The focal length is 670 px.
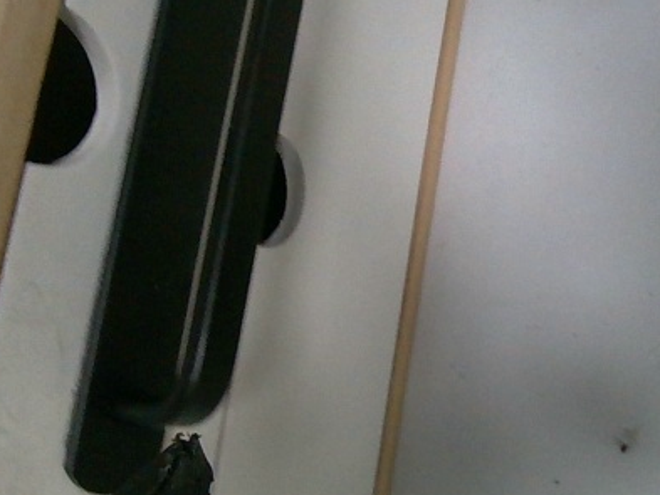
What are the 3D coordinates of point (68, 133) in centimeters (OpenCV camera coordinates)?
(-6.6, -2.9, 18.0)

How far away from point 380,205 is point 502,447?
0.118m

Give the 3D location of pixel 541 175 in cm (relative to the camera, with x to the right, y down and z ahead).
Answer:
(9.7, -3.3, 30.1)

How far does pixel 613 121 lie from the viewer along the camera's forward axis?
0.288 m

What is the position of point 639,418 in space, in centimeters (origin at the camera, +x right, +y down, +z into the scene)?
(12.3, 6.8, 25.3)

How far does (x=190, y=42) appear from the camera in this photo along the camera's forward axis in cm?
18.7

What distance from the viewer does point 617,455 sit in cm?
25.4

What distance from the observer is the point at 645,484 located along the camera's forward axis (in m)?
0.245

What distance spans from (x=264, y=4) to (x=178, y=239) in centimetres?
6.5

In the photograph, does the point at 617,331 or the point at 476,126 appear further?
the point at 476,126

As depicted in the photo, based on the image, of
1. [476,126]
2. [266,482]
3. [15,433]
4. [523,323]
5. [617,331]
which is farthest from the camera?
[476,126]

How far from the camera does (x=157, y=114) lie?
0.615 feet

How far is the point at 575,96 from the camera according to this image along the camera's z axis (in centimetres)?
30.1

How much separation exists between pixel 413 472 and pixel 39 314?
0.194 m

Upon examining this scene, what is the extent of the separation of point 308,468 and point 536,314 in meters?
0.118

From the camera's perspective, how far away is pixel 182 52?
188mm

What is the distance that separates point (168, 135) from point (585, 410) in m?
0.194

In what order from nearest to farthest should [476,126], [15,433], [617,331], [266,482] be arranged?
[15,433], [266,482], [617,331], [476,126]

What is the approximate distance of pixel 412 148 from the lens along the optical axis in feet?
1.033

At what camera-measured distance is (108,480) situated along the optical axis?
0.591ft

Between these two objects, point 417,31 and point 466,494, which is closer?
point 466,494

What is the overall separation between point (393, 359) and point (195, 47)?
17.3 cm

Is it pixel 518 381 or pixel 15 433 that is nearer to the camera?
pixel 15 433
